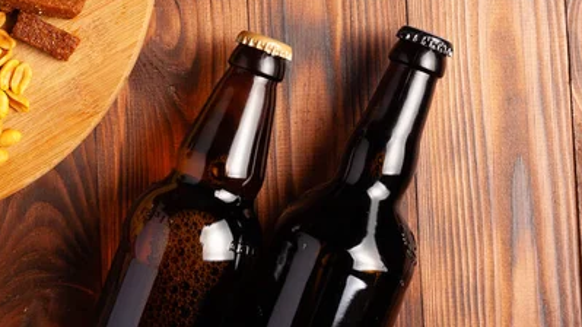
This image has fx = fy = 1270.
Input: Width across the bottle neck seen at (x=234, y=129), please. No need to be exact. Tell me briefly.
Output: Maybe 38 mm.
